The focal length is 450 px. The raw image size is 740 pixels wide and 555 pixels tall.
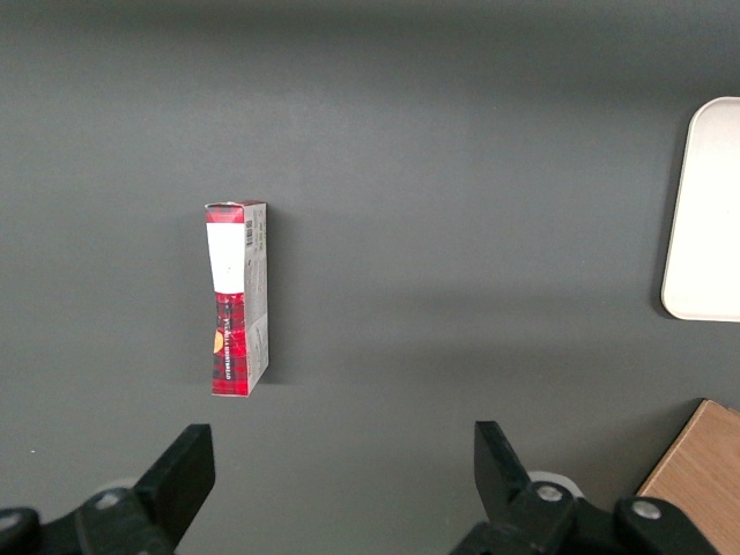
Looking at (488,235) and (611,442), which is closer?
(488,235)

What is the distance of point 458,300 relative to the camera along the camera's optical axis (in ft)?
1.813

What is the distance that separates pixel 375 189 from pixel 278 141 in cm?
12.4

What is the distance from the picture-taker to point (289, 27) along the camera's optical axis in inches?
19.35

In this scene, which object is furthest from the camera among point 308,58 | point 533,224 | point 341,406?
point 341,406

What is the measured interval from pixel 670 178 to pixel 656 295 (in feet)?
0.463

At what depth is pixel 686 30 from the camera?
1.618ft

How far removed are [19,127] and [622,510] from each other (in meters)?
0.658

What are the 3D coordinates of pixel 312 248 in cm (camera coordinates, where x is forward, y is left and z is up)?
(53.9, 7.3, 4.3)

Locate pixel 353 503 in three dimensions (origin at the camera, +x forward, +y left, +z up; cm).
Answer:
(60.7, 2.7, -29.9)

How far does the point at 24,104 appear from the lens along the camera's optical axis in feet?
1.657

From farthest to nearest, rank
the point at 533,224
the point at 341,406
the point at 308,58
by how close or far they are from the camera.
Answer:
the point at 341,406
the point at 533,224
the point at 308,58

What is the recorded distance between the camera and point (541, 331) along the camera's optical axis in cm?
56.1

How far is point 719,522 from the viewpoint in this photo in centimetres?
51.8

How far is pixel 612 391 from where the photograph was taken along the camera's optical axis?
0.576 metres

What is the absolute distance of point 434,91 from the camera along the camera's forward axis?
0.504 meters

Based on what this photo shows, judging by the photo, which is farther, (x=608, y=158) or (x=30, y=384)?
(x=30, y=384)

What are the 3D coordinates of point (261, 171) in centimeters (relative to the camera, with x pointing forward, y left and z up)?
(52.1, 13.0, 13.0)

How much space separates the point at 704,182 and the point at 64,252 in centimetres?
76.6

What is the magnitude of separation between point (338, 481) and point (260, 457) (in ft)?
0.356

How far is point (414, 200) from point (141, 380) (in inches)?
16.22

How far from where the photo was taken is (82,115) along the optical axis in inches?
19.96

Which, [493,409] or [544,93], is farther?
[493,409]
